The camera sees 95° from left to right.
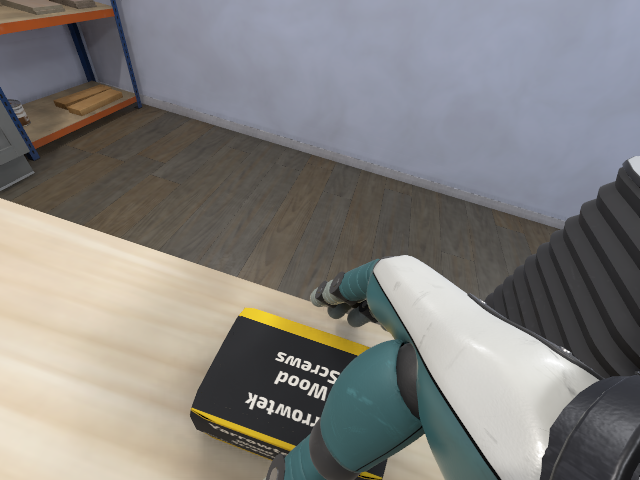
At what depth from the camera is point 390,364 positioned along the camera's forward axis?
0.091 m

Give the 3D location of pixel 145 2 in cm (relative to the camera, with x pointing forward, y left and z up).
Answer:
(186.9, 110.9, 150.9)

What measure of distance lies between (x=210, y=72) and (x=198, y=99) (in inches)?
9.70

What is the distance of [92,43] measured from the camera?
2142 mm

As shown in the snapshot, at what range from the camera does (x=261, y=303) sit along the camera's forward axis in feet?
0.870

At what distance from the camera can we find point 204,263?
1395mm

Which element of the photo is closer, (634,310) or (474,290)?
(634,310)

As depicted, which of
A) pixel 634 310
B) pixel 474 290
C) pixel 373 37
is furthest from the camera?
pixel 373 37

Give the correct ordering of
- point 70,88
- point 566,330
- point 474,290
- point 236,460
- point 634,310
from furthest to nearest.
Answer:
point 70,88
point 474,290
point 566,330
point 634,310
point 236,460

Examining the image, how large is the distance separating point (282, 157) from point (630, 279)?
6.515ft

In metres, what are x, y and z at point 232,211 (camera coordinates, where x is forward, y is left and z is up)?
(1.674, 0.498, 0.162)

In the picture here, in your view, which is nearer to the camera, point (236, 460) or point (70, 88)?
point (236, 460)

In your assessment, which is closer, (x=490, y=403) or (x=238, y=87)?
(x=490, y=403)

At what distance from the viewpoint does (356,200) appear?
1.954m

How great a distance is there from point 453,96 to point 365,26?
0.654 meters

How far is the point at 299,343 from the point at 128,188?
1846mm

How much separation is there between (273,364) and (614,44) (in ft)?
7.238

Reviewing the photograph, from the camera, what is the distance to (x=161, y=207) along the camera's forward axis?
5.247 ft

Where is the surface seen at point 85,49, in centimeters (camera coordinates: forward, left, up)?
(216.3, 172.5, 140.1)

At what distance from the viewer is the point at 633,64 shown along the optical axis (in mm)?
1477

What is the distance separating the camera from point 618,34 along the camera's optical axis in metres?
1.421

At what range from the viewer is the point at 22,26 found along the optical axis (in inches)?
56.61

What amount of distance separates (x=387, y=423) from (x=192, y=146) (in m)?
2.284
